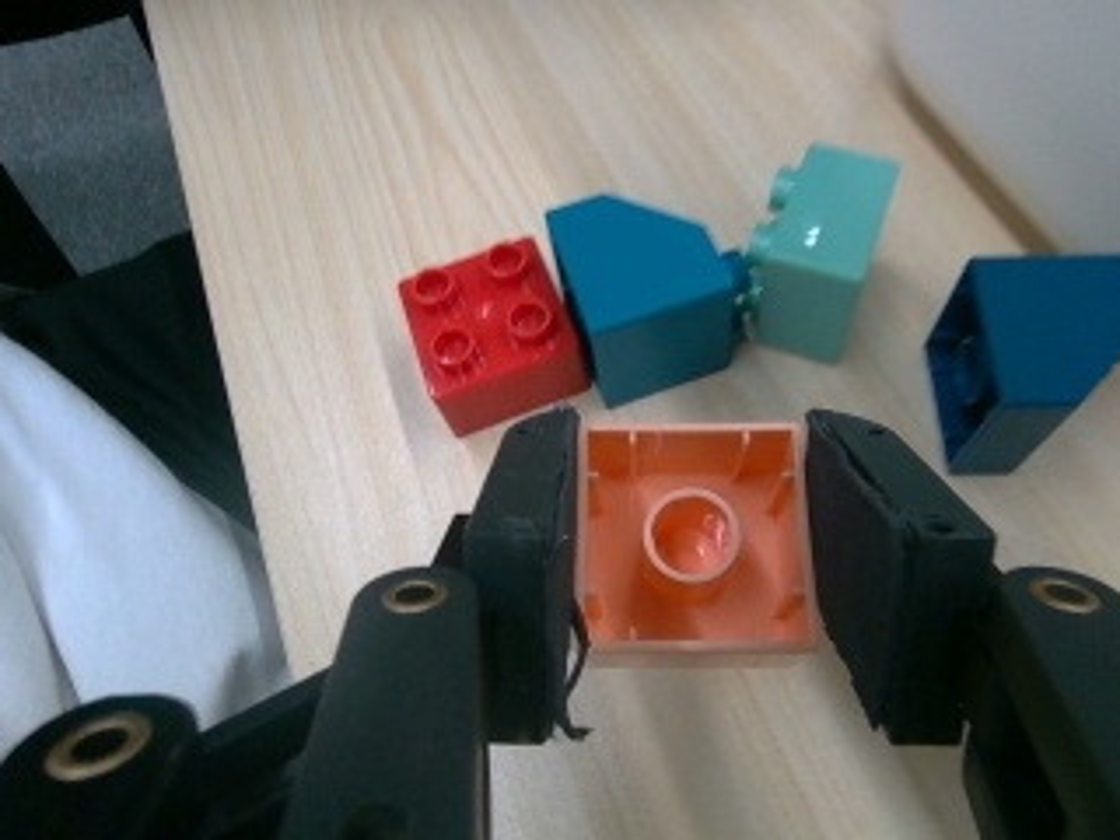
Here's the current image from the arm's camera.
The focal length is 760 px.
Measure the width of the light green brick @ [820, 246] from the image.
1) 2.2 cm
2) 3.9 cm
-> 1
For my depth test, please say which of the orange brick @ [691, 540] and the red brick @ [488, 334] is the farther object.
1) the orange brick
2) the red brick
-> 2
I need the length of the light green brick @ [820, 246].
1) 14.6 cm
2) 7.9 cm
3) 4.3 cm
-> 3
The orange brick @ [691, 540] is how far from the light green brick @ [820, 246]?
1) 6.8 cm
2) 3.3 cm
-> 1
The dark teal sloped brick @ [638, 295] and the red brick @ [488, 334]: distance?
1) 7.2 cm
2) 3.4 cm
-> 2
